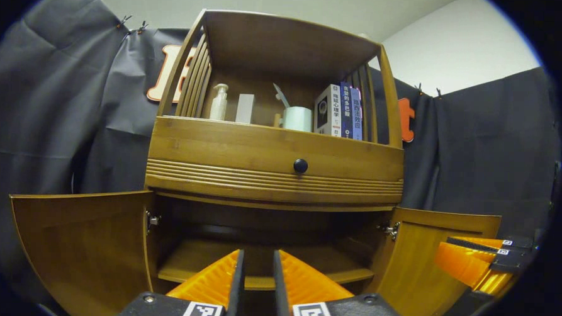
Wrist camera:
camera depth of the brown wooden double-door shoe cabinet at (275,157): 34.3 centimetres.
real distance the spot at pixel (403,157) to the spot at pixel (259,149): 33.1 centimetres.
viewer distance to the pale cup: 50.3 centimetres.
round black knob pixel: (300,165)
